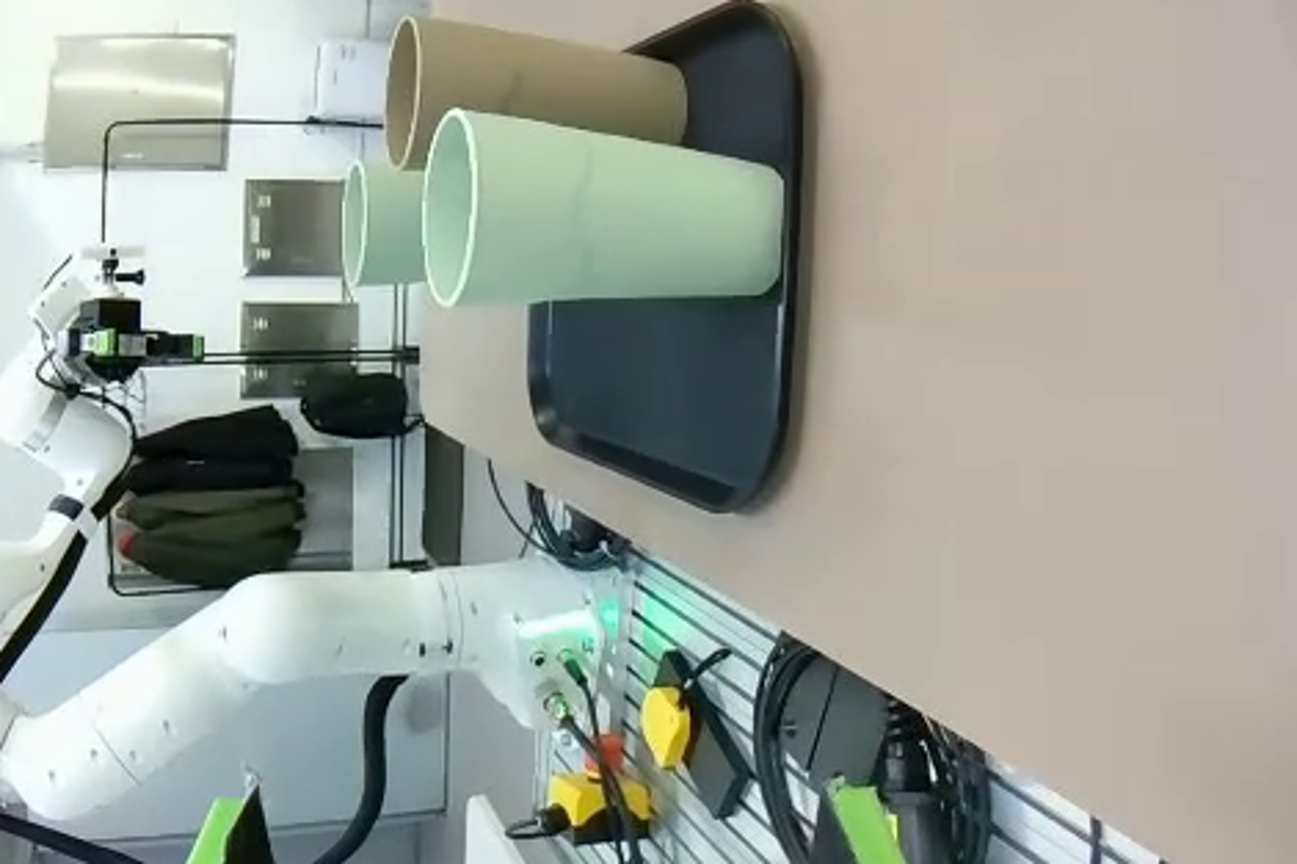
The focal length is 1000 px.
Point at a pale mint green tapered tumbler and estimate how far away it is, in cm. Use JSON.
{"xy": [542, 213], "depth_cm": 39.1}
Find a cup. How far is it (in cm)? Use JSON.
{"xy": [448, 67], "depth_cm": 46.3}
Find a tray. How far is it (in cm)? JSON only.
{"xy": [663, 393], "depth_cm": 58.3}
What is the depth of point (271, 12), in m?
3.878
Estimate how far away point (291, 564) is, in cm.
441.3
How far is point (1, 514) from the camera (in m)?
4.028
